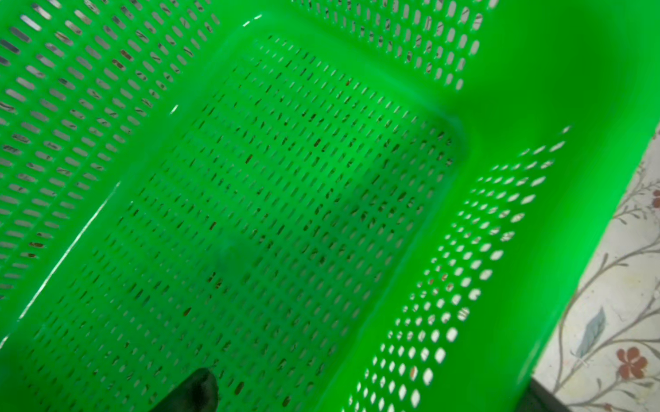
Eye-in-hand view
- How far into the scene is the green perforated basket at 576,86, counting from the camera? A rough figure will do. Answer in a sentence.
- That's 11 centimeters.
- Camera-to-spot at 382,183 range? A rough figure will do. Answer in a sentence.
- That's 19 centimeters.
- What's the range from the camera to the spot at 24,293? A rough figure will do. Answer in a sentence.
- I'd estimate 21 centimeters.
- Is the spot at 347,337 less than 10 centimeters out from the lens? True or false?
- false
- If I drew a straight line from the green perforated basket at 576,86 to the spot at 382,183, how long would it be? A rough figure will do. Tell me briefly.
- About 11 centimeters.
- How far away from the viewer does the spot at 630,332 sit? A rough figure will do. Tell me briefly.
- Estimated at 15 centimeters.
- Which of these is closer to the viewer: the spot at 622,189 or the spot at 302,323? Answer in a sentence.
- The spot at 622,189 is closer to the camera.
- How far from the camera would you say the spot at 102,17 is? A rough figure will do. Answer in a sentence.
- The camera is 18 centimeters from the spot at 102,17.
